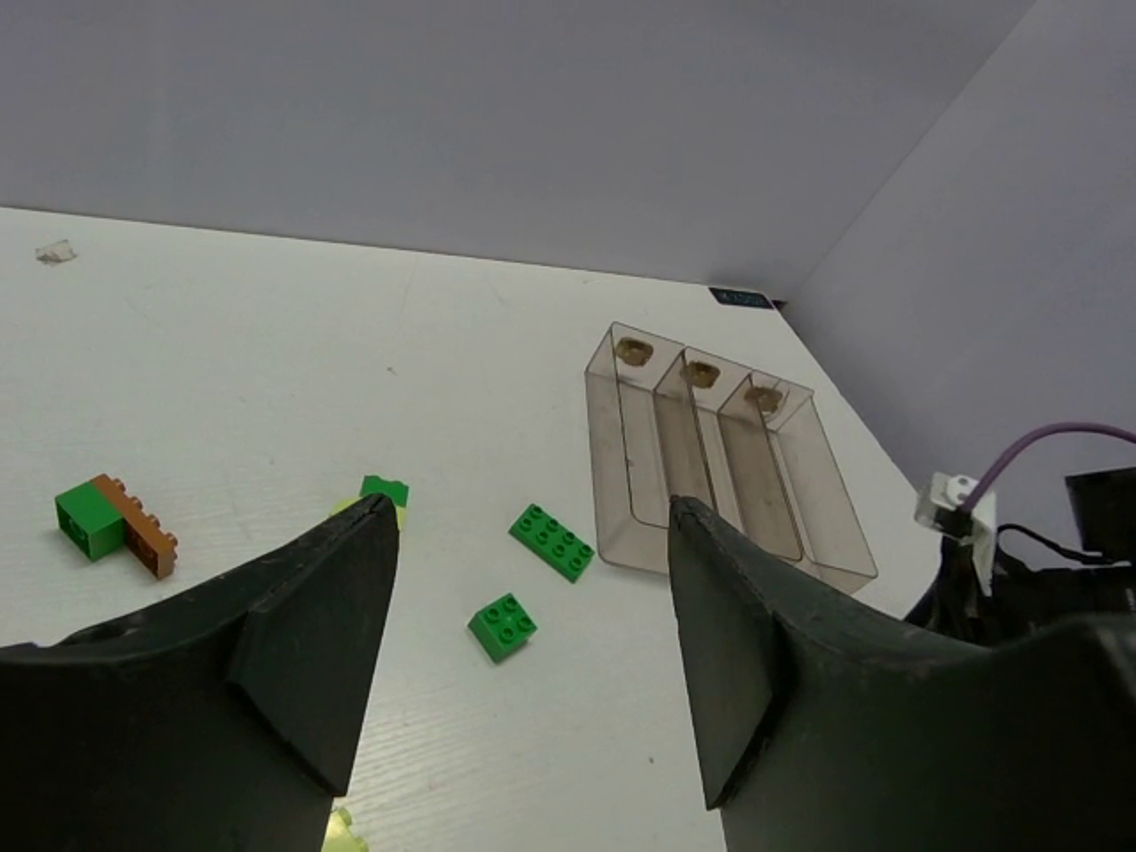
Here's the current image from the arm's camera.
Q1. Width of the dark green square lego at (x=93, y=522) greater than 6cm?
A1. nope

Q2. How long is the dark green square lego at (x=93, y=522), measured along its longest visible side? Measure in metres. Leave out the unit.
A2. 0.041

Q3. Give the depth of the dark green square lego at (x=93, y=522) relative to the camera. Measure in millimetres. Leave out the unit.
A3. 384

